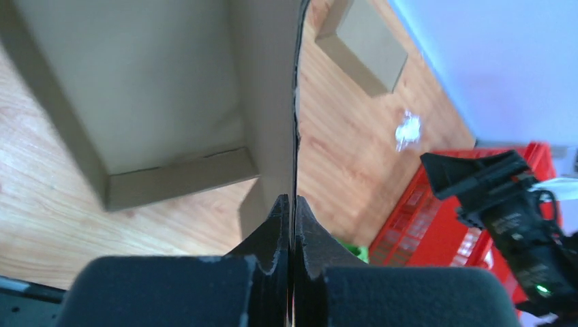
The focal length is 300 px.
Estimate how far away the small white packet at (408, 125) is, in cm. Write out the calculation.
Real span ≈ 8.7 cm
Edges: (408, 110), (408, 146)
Span in pixels = 146 − 110 = 36 px
Depth = focal length × real span / span in pixels = 300 × 8.7 / 36 = 72.5 cm
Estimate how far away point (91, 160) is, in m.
0.322
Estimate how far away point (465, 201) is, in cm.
36.5
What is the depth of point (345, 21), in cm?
49.0
